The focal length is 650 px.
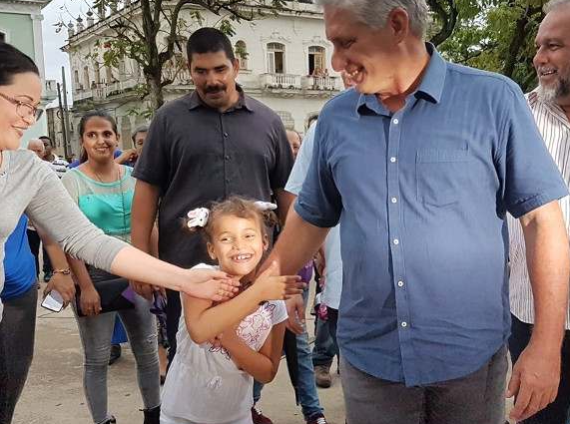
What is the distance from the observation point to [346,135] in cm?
206

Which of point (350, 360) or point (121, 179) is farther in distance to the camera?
point (121, 179)

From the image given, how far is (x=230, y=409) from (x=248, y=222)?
0.77 m

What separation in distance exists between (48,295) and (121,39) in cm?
397

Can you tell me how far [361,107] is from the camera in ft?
6.77

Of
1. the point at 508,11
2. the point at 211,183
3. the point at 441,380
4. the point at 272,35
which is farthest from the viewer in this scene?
the point at 272,35

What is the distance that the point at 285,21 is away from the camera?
33.9 metres

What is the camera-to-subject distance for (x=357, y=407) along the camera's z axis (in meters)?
2.09

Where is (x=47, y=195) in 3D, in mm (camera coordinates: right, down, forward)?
(-964, -69, 2587)

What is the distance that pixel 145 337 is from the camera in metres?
3.87

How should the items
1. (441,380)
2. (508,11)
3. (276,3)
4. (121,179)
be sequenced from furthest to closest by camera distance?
(508,11) > (276,3) > (121,179) > (441,380)

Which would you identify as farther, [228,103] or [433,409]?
[228,103]

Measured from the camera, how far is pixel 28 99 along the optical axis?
2.39 meters

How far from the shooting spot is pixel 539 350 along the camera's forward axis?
1.93 m

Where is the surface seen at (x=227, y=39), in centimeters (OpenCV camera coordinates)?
(-32, -95, 360)

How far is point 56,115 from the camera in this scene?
49.2 meters

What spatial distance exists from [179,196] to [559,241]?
2018mm

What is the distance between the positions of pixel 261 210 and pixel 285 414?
6.88 ft

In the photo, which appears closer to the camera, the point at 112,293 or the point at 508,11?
the point at 112,293

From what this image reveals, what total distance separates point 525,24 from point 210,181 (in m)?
10.2

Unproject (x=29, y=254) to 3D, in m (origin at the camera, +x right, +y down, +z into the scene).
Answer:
(-1.38, 0.23, 3.43)

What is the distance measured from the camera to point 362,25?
1.93 meters

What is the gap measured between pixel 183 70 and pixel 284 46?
27400 millimetres
